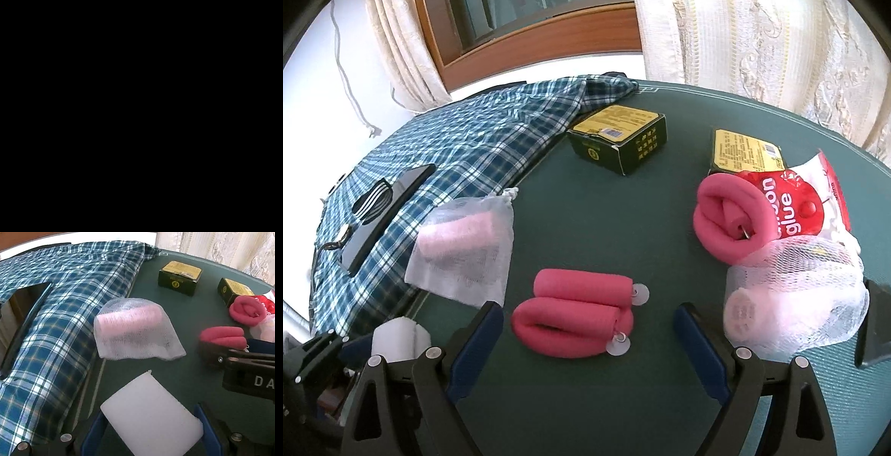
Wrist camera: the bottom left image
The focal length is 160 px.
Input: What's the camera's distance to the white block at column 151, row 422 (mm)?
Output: Estimated at 88 mm.
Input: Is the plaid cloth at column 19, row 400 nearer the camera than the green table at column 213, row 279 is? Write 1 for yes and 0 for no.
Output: 1
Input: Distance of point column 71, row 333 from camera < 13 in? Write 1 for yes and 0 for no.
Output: 1
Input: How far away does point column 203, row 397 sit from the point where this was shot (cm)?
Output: 14.1 cm, roughly.
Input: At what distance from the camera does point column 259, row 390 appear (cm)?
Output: Point column 259, row 390 sits about 7.4 cm away.
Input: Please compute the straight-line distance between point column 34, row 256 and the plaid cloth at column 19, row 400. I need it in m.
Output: About 0.522 m, straight-line.
